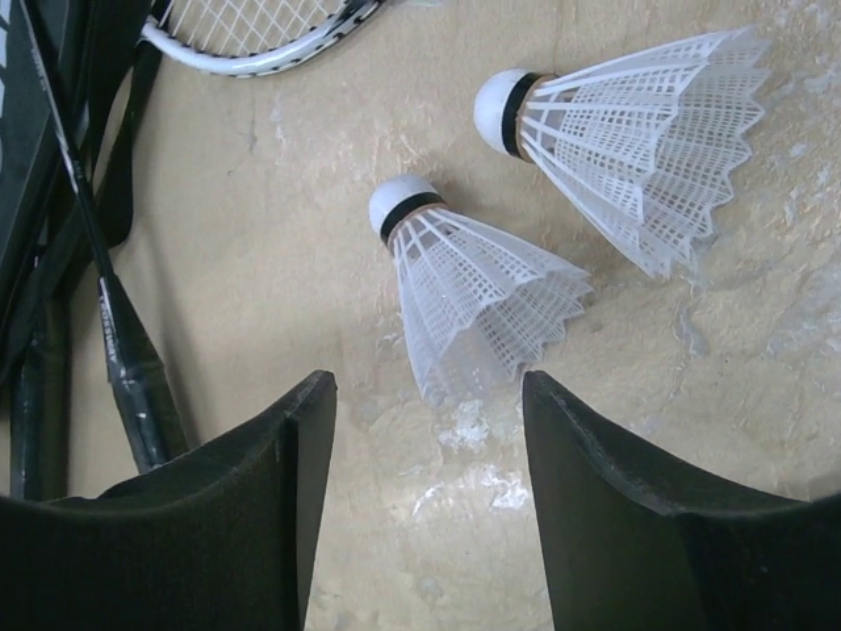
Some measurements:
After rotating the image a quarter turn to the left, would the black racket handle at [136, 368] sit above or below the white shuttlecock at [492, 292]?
Below.

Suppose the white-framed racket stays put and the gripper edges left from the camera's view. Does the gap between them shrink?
Yes.

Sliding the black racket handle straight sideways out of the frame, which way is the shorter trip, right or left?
Left.

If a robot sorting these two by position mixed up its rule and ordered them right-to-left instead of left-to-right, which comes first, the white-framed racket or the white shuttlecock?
The white shuttlecock.

